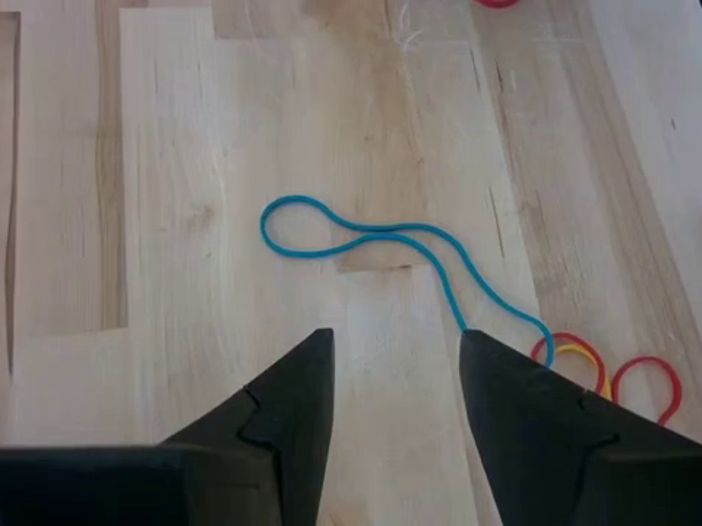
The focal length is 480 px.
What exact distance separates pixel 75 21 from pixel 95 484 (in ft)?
0.838

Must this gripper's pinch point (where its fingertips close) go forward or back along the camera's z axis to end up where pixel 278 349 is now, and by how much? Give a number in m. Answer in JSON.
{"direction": "forward", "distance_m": 0.087}

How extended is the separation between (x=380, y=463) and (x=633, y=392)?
11.7 centimetres

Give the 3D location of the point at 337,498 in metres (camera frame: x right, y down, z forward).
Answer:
(-0.005, 0.093, 0.184)

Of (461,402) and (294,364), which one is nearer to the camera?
(294,364)

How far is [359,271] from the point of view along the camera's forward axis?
0.208 m

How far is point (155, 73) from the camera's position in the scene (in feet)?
0.727

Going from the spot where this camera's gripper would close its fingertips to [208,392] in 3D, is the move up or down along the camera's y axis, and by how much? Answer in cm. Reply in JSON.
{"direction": "down", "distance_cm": 3.2}

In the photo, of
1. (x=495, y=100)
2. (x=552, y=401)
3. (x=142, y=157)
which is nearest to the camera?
(x=552, y=401)

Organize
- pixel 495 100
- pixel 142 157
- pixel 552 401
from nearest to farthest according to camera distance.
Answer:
pixel 552 401 < pixel 142 157 < pixel 495 100

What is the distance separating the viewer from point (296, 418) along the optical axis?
0.066 metres

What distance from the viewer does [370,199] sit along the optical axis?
0.217 metres

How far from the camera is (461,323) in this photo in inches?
8.10

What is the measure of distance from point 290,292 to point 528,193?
12.3 cm

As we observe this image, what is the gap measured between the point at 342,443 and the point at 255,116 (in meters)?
0.150

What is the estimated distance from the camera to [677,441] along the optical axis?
0.060 m

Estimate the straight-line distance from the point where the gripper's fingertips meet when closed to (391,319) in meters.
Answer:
0.095

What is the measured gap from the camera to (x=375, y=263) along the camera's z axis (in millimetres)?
210

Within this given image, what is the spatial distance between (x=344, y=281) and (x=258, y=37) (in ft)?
0.422

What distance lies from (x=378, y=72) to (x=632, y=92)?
13.6cm

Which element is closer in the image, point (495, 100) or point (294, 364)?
point (294, 364)

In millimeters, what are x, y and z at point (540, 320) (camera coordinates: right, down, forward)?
(85, 26, 211)

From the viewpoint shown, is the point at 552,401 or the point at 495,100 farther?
the point at 495,100

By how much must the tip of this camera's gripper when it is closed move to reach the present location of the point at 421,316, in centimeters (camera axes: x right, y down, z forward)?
(1.9, 0.3, 9.7)

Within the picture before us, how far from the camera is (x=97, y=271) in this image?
7.73 inches

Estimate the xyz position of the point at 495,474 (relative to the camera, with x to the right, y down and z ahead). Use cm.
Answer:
(2.7, 3.9, 8.6)

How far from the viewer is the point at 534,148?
23.3cm
